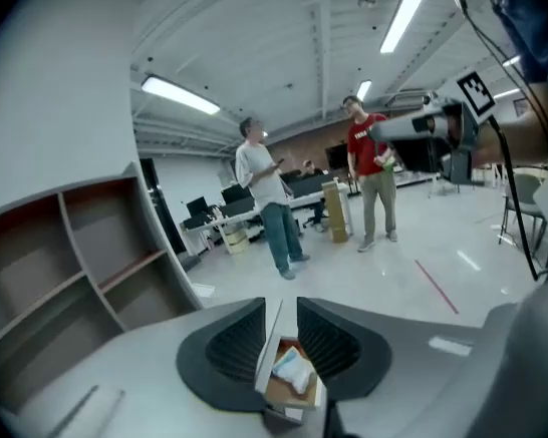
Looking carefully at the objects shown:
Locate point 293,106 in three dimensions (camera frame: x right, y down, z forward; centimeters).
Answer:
(45.3, -284.5, 331.5)

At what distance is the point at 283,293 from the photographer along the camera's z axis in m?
1.52

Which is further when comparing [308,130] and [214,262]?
[308,130]

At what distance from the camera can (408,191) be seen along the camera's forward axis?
123.91 inches

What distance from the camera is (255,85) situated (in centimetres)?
221.5

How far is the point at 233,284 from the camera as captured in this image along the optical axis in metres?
2.02

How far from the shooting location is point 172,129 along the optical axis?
2.47 metres

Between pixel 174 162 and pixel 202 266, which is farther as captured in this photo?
pixel 174 162

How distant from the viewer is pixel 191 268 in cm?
321.2

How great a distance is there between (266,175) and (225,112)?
2417mm

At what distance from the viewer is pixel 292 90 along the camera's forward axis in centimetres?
261.7

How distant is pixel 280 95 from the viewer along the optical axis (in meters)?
2.73

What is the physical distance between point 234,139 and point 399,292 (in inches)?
195.89

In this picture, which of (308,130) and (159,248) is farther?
(308,130)

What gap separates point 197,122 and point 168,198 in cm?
191.1

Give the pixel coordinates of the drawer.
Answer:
[301, 398]

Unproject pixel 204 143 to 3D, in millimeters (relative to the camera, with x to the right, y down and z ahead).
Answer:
(-1969, -2109, 3856)

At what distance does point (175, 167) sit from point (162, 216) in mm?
1407
